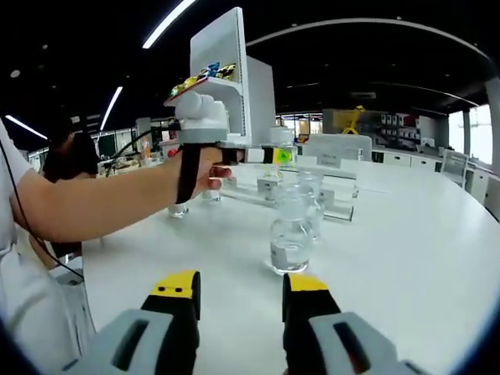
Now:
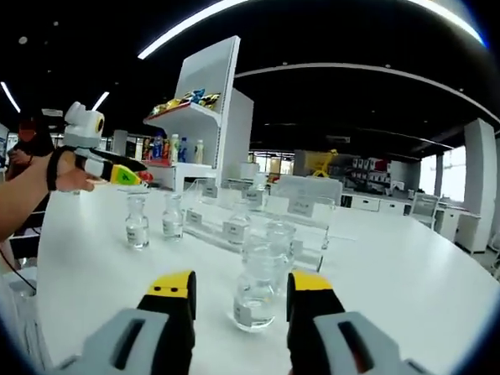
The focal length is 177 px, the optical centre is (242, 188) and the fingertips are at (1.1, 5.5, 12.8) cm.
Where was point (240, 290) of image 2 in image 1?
[275, 236]
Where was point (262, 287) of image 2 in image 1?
[296, 233]
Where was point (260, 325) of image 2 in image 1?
[296, 269]
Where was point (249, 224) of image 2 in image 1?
[282, 179]
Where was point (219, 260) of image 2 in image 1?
[255, 215]
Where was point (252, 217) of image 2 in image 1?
[284, 173]
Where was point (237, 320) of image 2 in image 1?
[274, 265]
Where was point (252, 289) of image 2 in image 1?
[288, 234]
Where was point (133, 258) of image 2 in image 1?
[175, 226]
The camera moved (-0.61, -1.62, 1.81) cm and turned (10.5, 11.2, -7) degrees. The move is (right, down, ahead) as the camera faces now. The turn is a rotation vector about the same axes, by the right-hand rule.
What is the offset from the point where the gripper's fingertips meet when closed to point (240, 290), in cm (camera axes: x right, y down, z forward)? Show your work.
Same point in image 1: (275, 236)
Lens distortion: too large to triangulate
Estimated depth ~ 14.4 cm
Right of the camera ~ -0.2 cm
Down from the camera ~ 9.4 cm
Offset = (right, down, depth) - fingertips = (-0.2, 9.4, 14.4) - (1.1, 5.5, 12.8) = (-1.3, 3.9, 1.6) cm
Between the fingers? no
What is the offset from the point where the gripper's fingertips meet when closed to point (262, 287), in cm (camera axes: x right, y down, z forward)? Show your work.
Same point in image 1: (296, 233)
Lens distortion: too large to triangulate
Estimated depth ~ 13.4 cm
Right of the camera ~ 1.7 cm
Down from the camera ~ 8.4 cm
Offset = (right, down, depth) - fingertips = (1.7, 8.4, 13.4) - (1.1, 5.5, 12.8) = (0.6, 2.9, 0.6) cm
Between the fingers? no
